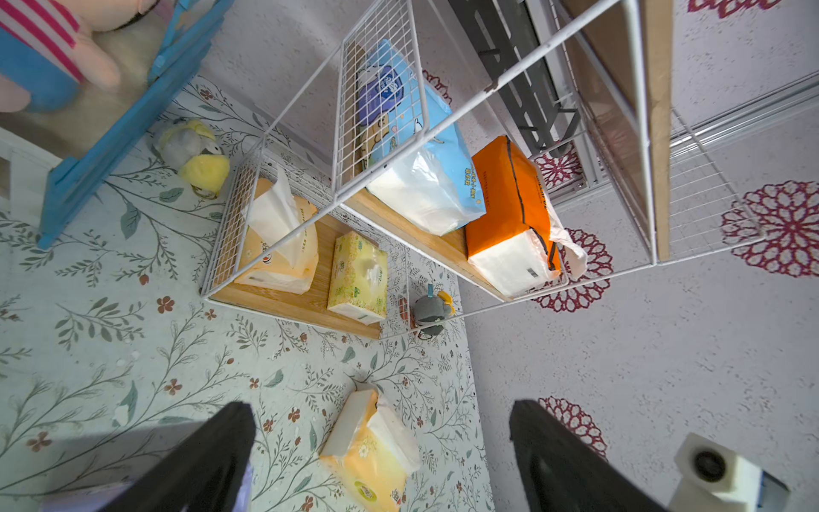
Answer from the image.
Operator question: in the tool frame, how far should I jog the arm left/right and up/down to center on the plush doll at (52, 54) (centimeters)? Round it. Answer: 24 cm left; 12 cm up
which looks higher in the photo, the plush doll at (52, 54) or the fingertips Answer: the plush doll at (52, 54)
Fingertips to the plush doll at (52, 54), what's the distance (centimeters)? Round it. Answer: approximately 32 cm
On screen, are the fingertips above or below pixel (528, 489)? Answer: above
